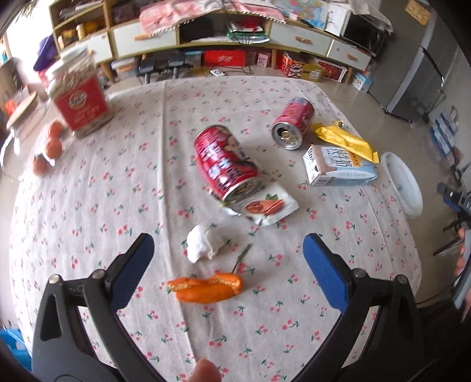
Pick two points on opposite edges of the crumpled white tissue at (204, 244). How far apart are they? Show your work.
Actual size ≈ 3.5 cm
Edges: (190, 231), (215, 255)
Size in the image = √((215 − 190)² + (255 − 231)²) = 35 px
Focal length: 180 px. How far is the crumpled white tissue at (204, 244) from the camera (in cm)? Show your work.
Depth = focal length × actual size ÷ size in the image = 180 × 3.5 ÷ 35 = 18.0 cm
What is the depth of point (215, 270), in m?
0.175
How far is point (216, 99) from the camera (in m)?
0.309
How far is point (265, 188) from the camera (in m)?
0.215
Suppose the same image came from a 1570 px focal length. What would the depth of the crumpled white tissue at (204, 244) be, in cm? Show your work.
Depth = focal length × actual size ÷ size in the image = 1570 × 3.5 ÷ 35 = 157.0 cm
